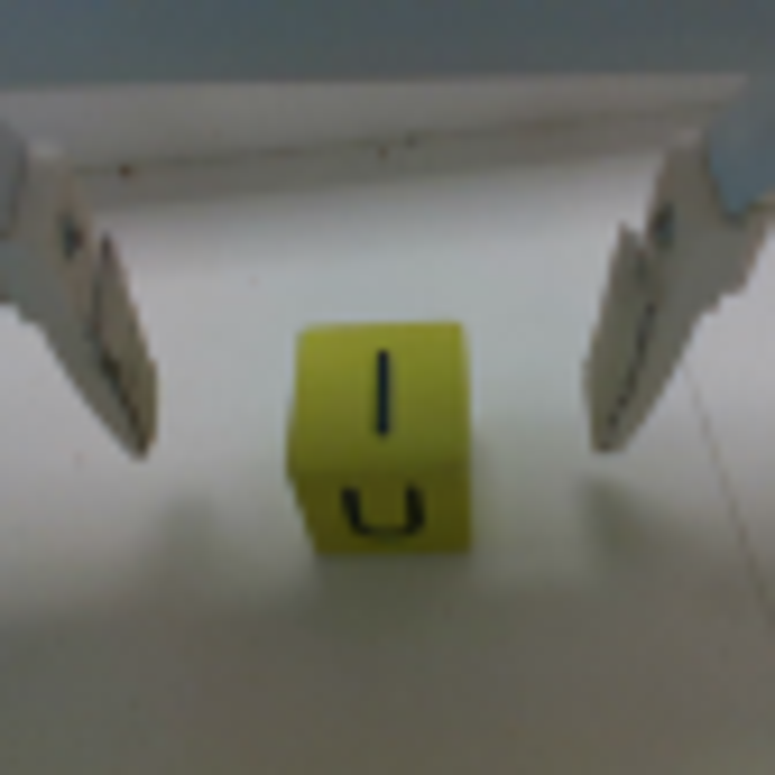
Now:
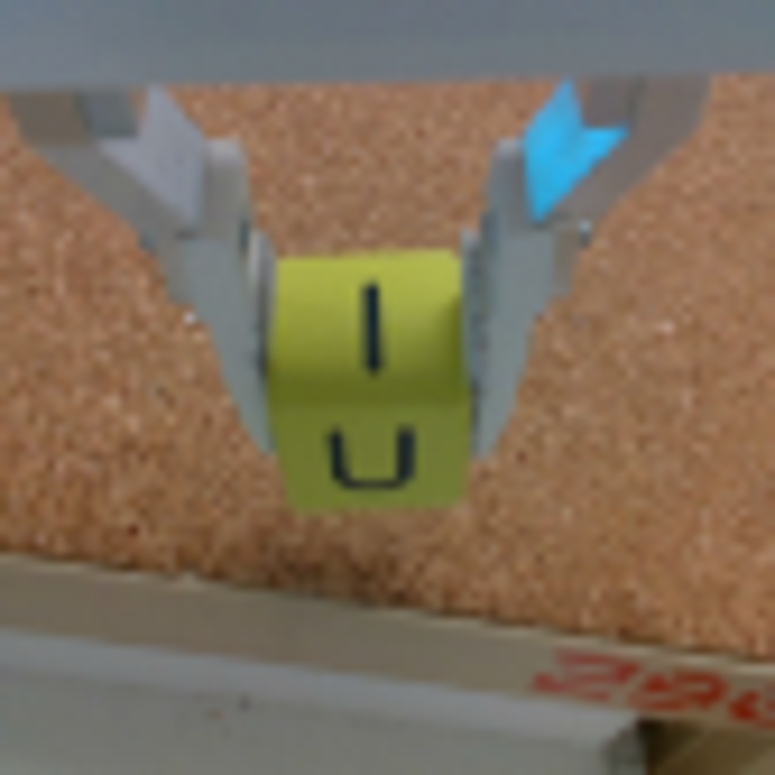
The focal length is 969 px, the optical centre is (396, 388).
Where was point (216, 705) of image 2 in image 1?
[384, 143]
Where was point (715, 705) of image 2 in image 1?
out of view
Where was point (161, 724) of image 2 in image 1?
[328, 168]
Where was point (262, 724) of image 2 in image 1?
[441, 147]
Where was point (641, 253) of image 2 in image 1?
out of view
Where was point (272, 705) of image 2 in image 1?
[446, 131]
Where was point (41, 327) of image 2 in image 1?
out of view
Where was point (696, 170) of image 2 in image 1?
out of view
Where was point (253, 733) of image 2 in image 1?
[433, 155]
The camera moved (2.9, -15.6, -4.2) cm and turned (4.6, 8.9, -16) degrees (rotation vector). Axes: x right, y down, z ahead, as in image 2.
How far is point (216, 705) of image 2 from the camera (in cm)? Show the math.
In image 1: (384, 143)
Lens distortion: small
Corrected for the turn = (384, 143) rotated by (-4.6, -8.9, 16) degrees = (293, 207)
Parallax in y = 207 - 705 = -498 px
Pixels from centre = 207 - 388 = -181 px
Depth = (focal length * move down - pixels from centre * move ahead) / parallax = (969 * (-15.6) - (-181) * (-4.2)) / (-498) = (-15116.4 - 760.2) / (-498) = -15876.6 / (-498) = 31.9 cm
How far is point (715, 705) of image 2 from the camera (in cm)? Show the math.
In image 1: out of view, so can't triangulate
Depth by eye ~ 27.5 cm
